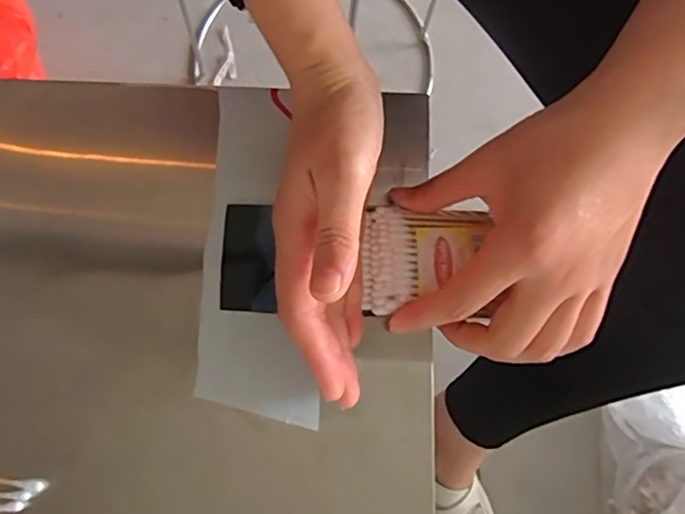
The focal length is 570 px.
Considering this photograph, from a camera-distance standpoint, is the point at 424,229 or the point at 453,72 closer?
the point at 424,229

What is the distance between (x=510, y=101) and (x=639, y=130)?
67.5cm

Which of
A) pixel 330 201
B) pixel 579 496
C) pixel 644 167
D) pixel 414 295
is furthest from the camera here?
pixel 579 496

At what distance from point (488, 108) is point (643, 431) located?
20.26 inches

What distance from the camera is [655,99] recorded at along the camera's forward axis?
254mm

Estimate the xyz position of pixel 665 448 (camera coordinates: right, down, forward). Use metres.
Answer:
(0.304, 0.179, 0.581)

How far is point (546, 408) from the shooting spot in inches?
20.54

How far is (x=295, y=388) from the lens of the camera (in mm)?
307

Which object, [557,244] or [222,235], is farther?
[222,235]

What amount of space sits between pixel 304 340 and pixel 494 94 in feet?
2.448

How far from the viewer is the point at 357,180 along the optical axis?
24.7 cm

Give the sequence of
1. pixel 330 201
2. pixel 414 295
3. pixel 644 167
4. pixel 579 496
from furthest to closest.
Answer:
pixel 579 496, pixel 414 295, pixel 644 167, pixel 330 201

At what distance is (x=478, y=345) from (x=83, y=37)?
2.662 ft

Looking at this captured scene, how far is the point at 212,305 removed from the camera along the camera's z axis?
0.311 m

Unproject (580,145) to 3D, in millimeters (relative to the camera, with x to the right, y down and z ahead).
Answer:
(104, -49, 258)

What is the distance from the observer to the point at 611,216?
27.0 centimetres

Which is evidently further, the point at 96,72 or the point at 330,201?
the point at 96,72

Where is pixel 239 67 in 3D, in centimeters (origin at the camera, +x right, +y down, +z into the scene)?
(-15.7, -28.9, 84.7)

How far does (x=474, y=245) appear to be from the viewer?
31.0 cm

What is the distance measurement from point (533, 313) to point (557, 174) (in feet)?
0.215

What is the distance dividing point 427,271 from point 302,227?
0.083 metres

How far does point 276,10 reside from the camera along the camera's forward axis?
0.859 ft

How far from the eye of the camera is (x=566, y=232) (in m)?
0.260
